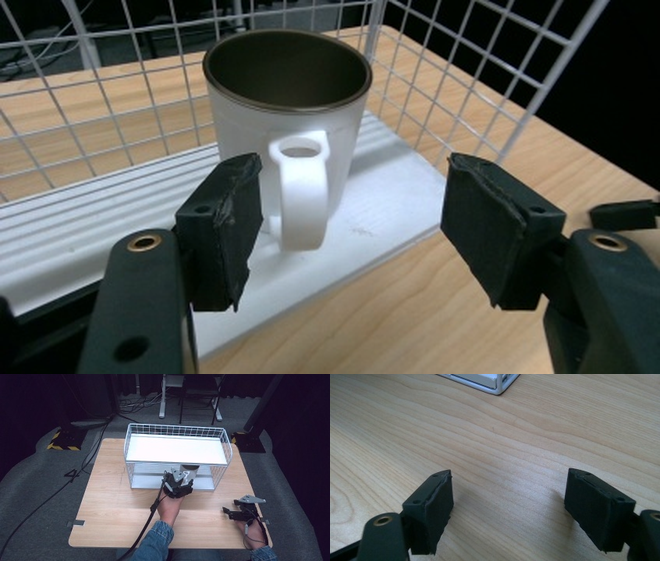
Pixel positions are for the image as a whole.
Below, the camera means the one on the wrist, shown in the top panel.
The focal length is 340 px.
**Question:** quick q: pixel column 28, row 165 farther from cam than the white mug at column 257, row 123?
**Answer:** yes

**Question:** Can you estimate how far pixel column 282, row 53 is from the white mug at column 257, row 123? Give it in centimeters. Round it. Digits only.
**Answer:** 8

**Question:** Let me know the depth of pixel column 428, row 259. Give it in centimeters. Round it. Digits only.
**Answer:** 24

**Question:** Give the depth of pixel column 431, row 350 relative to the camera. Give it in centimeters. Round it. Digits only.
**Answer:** 20

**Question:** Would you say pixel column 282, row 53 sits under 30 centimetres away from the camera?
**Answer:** yes

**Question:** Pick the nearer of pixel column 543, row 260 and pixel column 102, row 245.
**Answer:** pixel column 543, row 260

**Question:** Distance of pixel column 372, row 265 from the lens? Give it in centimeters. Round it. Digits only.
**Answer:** 23

